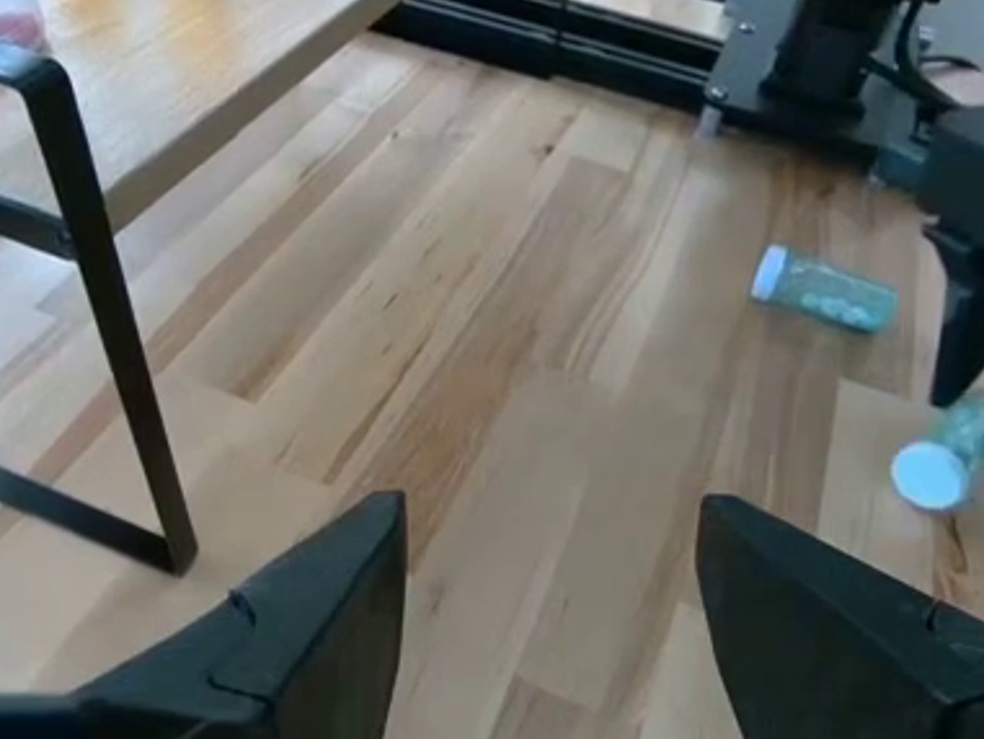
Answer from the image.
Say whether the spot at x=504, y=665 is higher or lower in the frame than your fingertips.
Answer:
lower
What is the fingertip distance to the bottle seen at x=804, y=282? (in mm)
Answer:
roughly 332 mm
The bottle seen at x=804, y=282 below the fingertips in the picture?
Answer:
no
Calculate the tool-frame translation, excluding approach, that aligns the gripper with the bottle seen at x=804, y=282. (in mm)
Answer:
139 mm to the right, then 33 mm down
